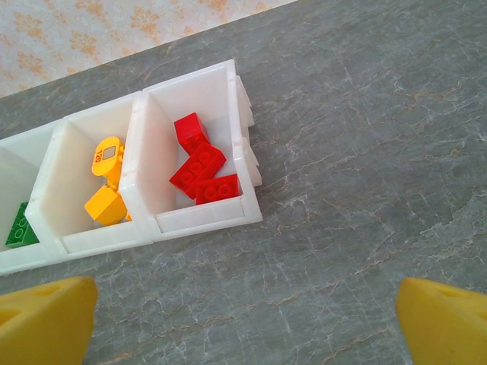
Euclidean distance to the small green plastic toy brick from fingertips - 42 centimetres
